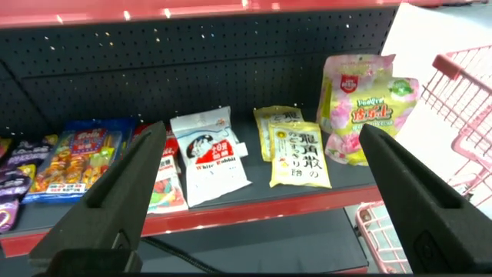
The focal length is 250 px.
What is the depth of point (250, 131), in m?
0.657
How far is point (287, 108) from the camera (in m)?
0.702
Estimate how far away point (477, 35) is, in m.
2.421
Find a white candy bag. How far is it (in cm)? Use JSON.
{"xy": [207, 138], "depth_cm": 57.6}
